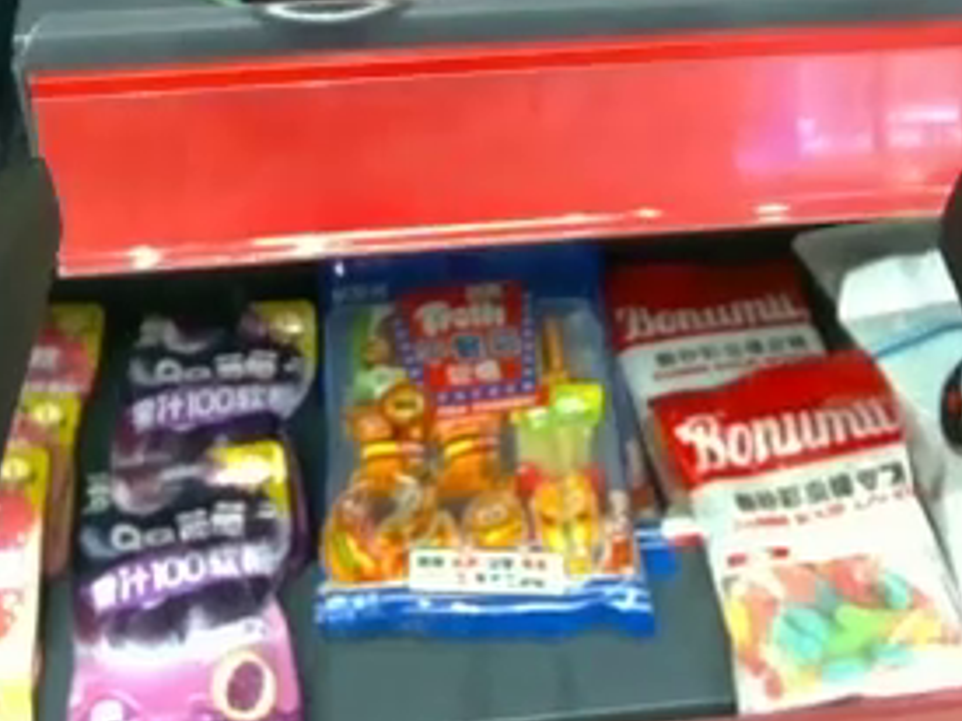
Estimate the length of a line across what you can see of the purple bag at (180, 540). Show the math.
Actual span ≈ 11.2 cm
Edge pixels: (77, 536), (297, 546)
Span in pixels = √((297 - 77)² + (546 - 536)²) = 220 px
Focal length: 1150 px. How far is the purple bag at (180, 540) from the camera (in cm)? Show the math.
Depth = focal length · actual span / span in pixels = 1150 · 11.2 / 220 = 58.5 cm
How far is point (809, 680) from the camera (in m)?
0.54
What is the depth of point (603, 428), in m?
0.60
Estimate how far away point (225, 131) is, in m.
0.22
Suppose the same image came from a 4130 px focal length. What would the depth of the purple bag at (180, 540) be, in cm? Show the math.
Depth = focal length · actual span / span in pixels = 4130 · 11.2 / 220 = 210.3 cm
